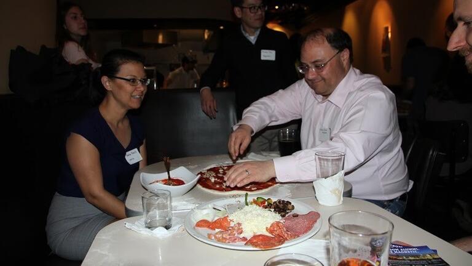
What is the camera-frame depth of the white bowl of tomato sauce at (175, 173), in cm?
164.9
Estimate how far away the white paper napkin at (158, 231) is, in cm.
113.8
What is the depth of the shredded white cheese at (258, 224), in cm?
109.3
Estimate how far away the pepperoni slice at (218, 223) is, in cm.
113.7
